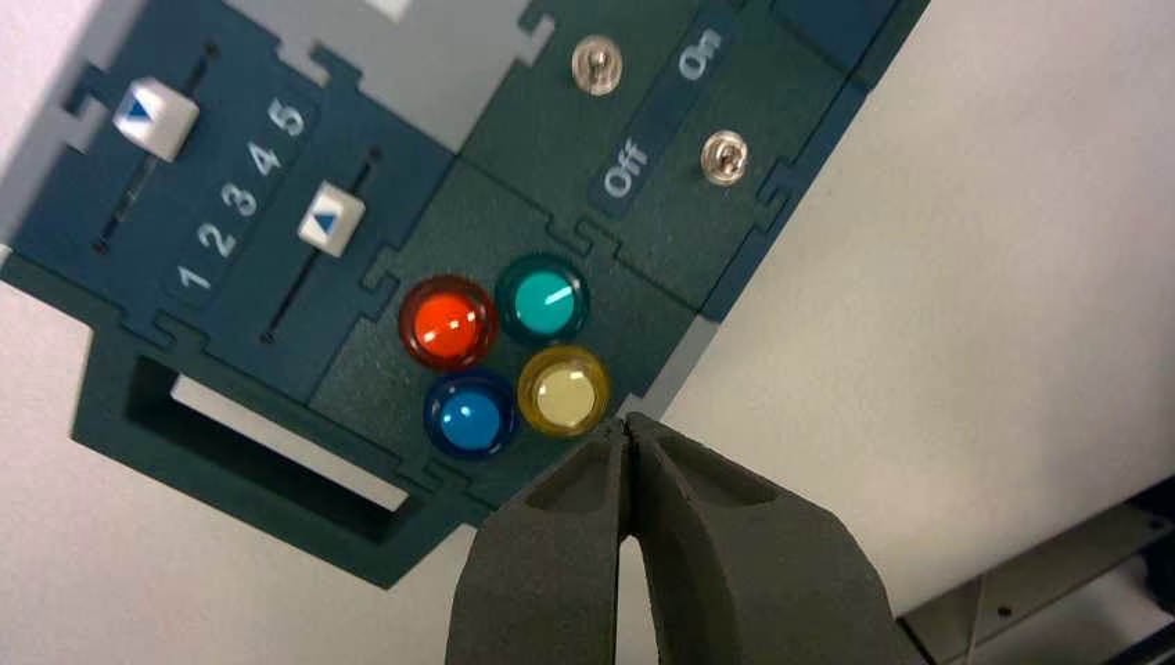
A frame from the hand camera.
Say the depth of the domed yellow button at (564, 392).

Somewhere near 20.9 centimetres.

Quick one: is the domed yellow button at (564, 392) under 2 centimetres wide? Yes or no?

no

